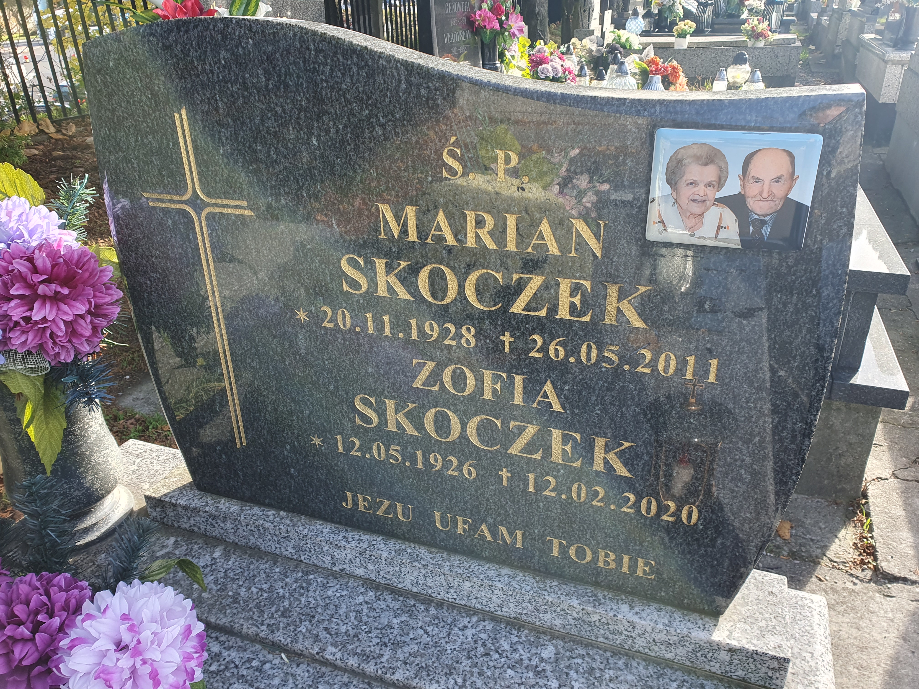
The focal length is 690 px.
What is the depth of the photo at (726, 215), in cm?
67.5
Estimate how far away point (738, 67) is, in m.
4.078
